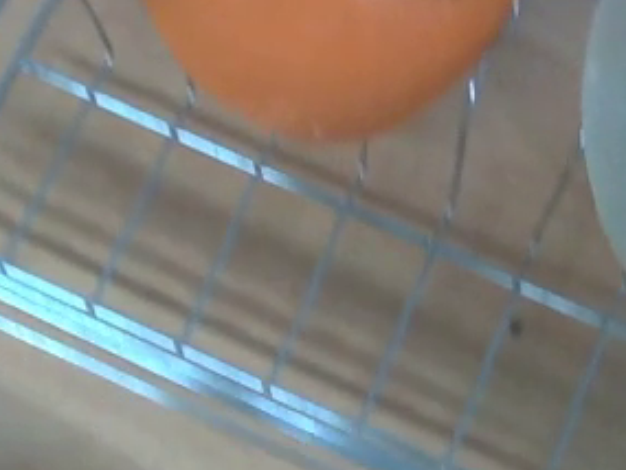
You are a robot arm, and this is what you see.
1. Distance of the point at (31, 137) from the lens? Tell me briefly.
I'd estimate 29.9 cm.
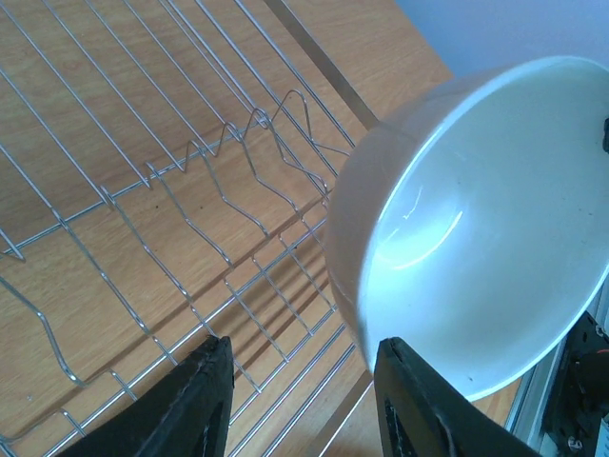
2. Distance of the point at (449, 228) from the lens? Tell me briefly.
I'd estimate 17.5 cm.
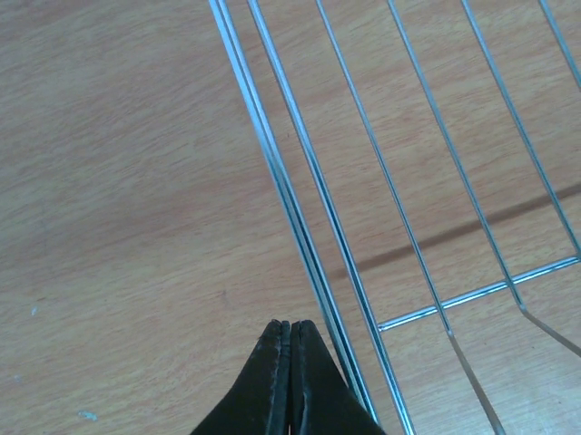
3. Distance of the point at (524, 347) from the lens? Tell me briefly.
I'd estimate 16.5 cm.
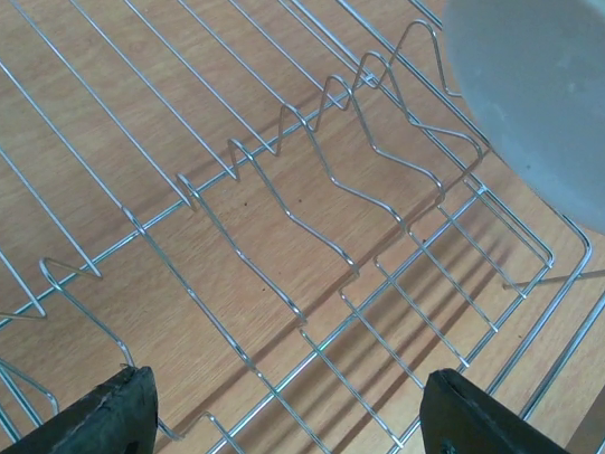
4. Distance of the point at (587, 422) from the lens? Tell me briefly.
I'd estimate 27.4 cm.
